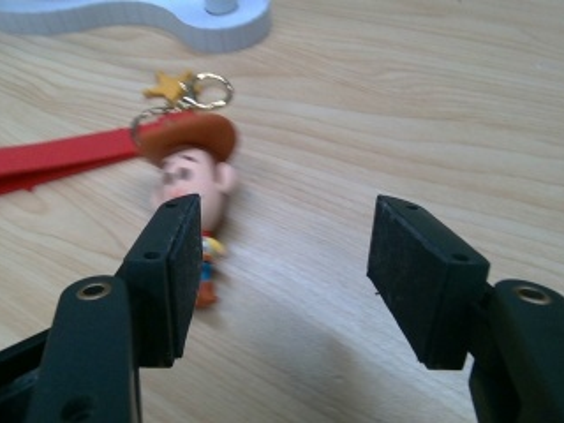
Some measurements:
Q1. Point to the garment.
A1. Not in this picture.

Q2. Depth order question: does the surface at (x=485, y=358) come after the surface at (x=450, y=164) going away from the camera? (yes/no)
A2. No.

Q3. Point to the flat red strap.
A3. (x=41, y=163)

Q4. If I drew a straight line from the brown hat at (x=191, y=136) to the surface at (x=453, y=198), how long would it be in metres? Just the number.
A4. 0.110

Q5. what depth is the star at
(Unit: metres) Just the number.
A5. 0.204

